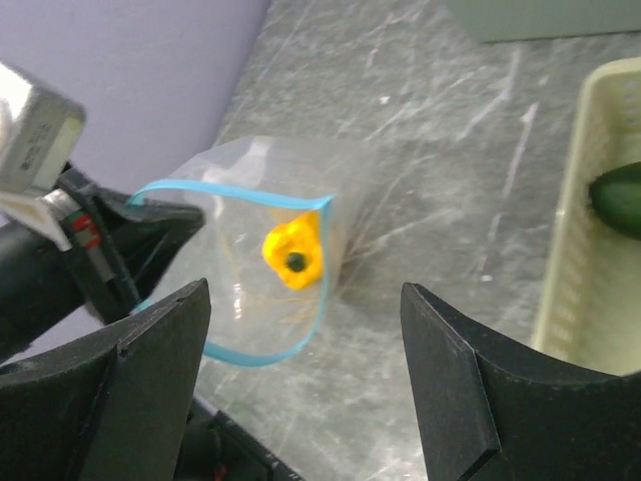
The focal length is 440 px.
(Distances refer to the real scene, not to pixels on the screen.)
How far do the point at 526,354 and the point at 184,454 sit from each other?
0.478 m

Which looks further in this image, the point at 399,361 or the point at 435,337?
the point at 399,361

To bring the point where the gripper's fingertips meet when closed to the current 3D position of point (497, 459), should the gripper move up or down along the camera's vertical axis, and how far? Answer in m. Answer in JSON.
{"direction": "down", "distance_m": 0.017}

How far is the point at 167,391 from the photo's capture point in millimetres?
109

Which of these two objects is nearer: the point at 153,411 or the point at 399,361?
the point at 153,411

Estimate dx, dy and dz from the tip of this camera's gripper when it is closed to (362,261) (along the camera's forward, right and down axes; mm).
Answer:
(335, 51, 5)

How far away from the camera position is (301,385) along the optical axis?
0.485m

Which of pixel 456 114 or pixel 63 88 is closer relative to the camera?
pixel 456 114

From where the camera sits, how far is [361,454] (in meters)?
0.419

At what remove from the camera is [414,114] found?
0.499 meters

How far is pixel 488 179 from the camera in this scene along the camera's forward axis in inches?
16.60

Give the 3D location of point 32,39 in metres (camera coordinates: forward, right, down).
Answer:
(0.544, -0.365, -0.254)

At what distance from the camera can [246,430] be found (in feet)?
1.684

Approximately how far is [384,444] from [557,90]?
371mm

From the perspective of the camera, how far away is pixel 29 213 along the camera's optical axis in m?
0.189

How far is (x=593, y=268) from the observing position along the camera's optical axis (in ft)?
1.121

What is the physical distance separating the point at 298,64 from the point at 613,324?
1.750 ft

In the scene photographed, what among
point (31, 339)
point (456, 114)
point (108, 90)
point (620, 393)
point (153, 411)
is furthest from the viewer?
point (108, 90)

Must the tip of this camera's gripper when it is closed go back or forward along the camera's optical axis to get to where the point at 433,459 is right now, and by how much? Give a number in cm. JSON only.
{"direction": "back", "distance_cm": 4.2}

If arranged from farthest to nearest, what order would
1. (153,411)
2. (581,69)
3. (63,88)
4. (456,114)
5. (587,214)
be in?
1. (63,88)
2. (456,114)
3. (581,69)
4. (587,214)
5. (153,411)

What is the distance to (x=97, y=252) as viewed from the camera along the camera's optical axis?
222 mm

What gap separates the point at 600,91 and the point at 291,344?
384 mm

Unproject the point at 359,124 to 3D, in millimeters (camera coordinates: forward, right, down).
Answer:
(547, 49, -146)

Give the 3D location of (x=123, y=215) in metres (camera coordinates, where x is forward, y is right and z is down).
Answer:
(0.241, -0.109, -0.014)

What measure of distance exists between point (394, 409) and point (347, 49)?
469 mm

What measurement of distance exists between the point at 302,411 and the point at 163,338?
0.402 meters

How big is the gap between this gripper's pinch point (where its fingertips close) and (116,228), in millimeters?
147
